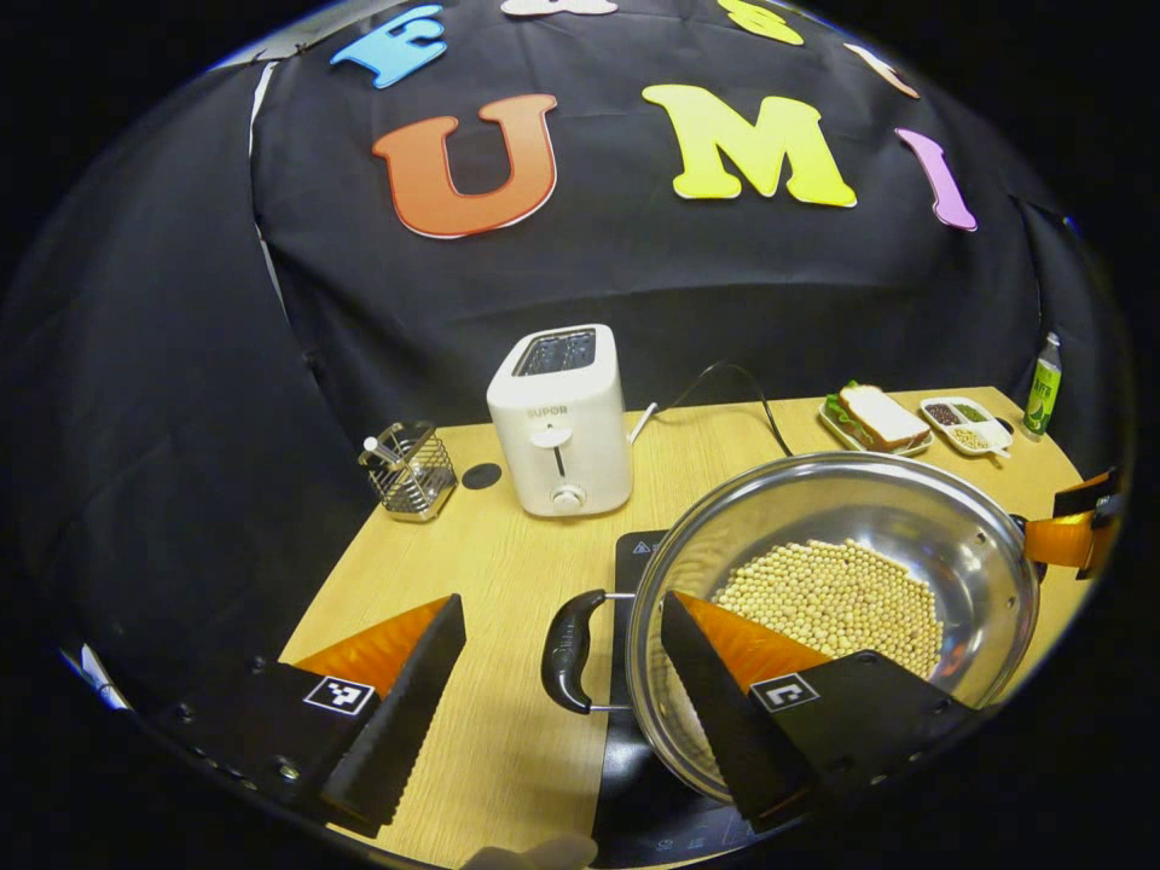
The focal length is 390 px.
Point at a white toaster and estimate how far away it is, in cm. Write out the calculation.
Pixel: (554, 390)
Edge pixels: (497, 433), (621, 414)
Size in the image = sqrt((621 - 497)^2 + (433 - 414)^2) = 125 px
Physical size ≈ 10.9 cm
Distance from the camera = focal length * physical size / size in the image = 390 * 10.9 / 125 = 34.0 cm
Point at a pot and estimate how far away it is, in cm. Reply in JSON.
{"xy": [881, 499], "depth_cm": 21.0}
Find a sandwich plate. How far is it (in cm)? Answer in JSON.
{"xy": [833, 424], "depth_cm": 42.8}
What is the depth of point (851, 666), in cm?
6.4
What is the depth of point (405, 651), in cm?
9.5
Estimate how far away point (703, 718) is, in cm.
8.1
